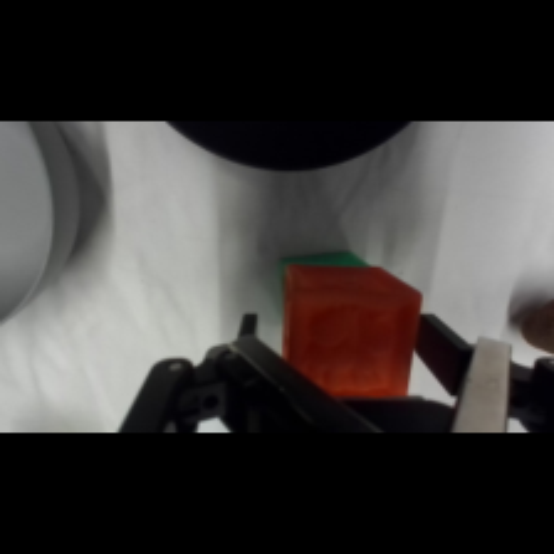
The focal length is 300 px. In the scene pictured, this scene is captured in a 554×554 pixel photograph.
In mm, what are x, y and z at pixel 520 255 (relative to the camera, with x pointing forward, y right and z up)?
(224, 182, 19)

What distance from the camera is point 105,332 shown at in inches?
9.16

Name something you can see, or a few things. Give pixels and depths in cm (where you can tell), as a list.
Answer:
- green cube [325, 260]
- red cube [349, 330]: 12.4 cm
- pale bowl [38, 223]: 21.1 cm
- black bowl [290, 142]: 16.6 cm

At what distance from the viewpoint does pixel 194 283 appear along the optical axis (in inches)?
8.80

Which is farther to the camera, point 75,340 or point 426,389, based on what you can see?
point 426,389

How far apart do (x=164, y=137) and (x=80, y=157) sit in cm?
5.8

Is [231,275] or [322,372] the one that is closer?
[322,372]

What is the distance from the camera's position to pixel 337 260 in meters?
0.206

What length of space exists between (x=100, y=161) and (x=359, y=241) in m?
0.186

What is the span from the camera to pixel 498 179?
20.9 centimetres

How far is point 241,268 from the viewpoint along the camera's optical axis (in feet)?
0.726

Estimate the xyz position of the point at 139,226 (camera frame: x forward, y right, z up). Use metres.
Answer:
(0.211, -0.098, 0.039)

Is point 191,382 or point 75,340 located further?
point 75,340

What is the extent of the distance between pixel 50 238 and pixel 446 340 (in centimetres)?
19.2

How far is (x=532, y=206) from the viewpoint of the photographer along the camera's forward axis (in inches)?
8.45

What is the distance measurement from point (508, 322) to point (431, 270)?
0.081 meters

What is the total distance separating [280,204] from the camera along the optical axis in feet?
0.688

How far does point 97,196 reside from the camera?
20.5cm
